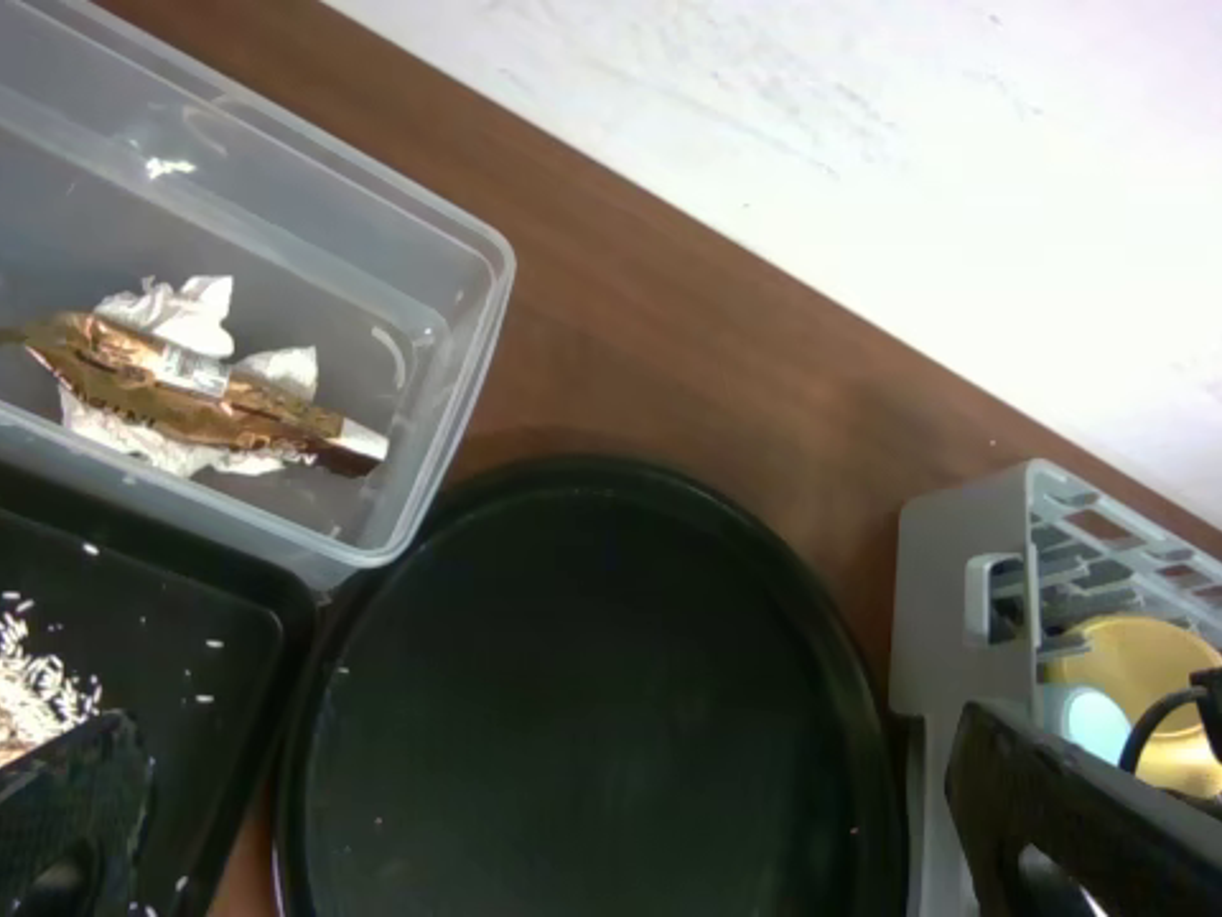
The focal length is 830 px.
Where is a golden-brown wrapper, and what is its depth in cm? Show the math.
Position in the image: (138, 378)
Edges: (171, 437), (200, 358)
Size in pixels = √((200 − 171)² + (437 − 358)²) = 84 px
True size ≈ 3.9 cm
Depth = focal length × true size ÷ size in pixels = 830 × 3.9 ÷ 84 = 38.5 cm
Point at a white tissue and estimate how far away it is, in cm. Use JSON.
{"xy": [179, 317], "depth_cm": 38.1}
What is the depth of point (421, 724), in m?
0.42
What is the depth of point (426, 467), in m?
0.35
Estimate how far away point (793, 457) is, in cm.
59.3
